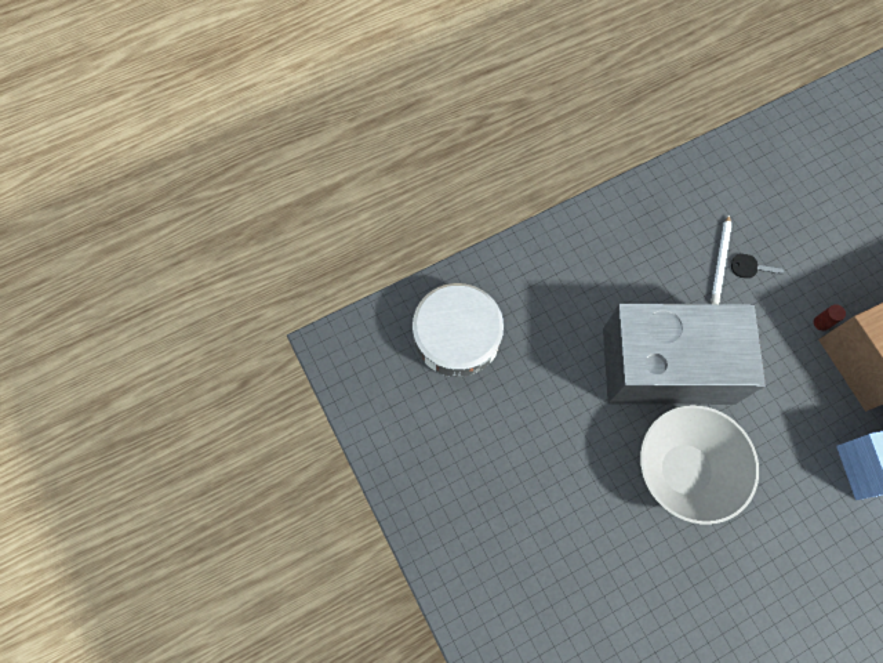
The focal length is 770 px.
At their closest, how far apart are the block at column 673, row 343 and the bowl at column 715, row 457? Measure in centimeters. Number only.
1.1

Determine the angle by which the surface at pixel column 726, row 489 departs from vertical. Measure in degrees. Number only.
39

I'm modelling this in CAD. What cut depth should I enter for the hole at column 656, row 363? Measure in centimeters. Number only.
0.8

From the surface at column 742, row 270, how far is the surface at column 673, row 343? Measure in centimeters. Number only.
15.5

